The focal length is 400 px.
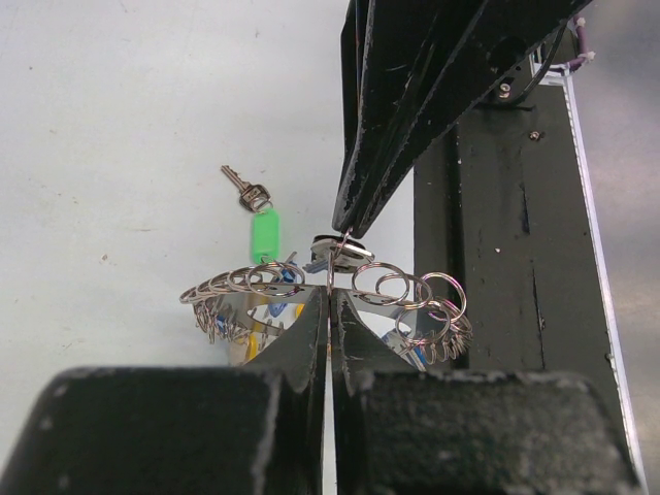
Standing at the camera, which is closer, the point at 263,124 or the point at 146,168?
the point at 146,168

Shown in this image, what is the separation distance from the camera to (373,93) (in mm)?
110

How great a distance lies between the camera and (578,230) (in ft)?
1.16

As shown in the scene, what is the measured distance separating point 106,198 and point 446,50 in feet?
1.04

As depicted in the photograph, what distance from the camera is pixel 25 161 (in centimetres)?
33.7

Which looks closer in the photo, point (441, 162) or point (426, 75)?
point (426, 75)

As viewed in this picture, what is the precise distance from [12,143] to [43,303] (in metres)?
0.15

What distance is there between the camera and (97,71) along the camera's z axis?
0.38m

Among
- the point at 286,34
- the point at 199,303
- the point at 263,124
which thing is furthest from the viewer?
the point at 286,34

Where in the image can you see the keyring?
(413, 287)

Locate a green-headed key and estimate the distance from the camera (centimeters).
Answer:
(265, 235), 32.6 centimeters

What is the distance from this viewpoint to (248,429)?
0.03 metres

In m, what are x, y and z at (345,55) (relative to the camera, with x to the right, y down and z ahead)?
(0.005, -0.073, 0.150)

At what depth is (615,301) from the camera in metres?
0.33

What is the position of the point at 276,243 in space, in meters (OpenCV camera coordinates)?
(-0.045, -0.005, 0.324)

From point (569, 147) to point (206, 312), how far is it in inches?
14.65

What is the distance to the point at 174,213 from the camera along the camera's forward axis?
33.1 centimetres

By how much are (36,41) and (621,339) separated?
0.59m

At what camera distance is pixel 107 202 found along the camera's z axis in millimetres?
330
